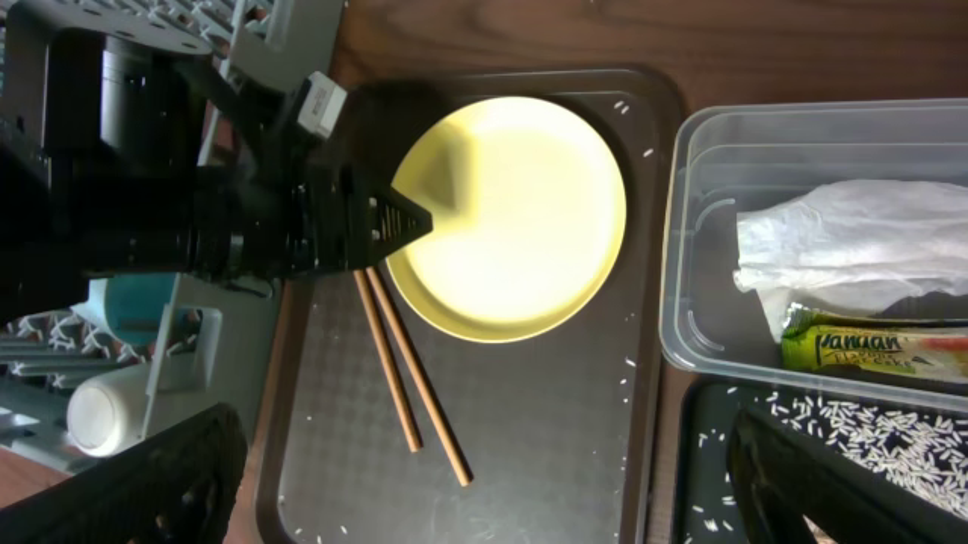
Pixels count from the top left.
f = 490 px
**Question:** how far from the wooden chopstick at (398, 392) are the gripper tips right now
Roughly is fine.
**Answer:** Roughly 0.30 m.

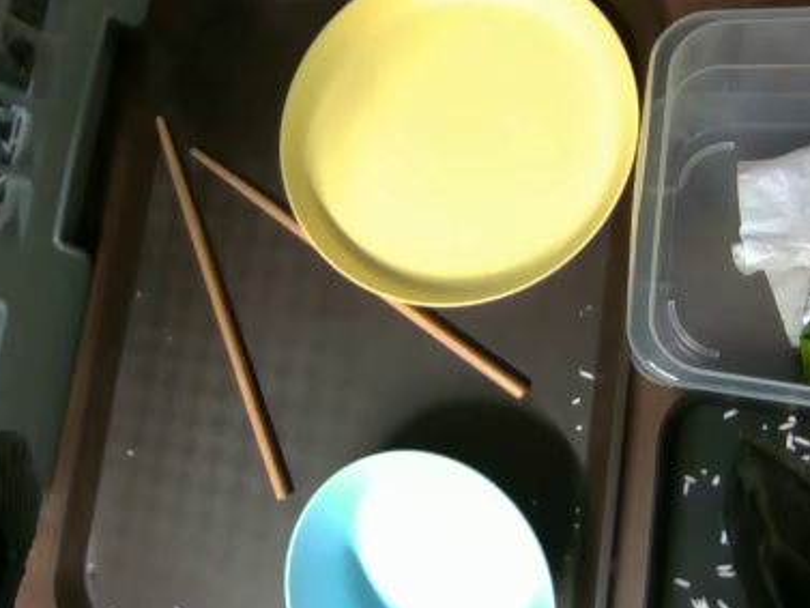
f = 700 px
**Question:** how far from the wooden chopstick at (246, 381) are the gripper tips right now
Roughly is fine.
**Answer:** Roughly 0.30 m.

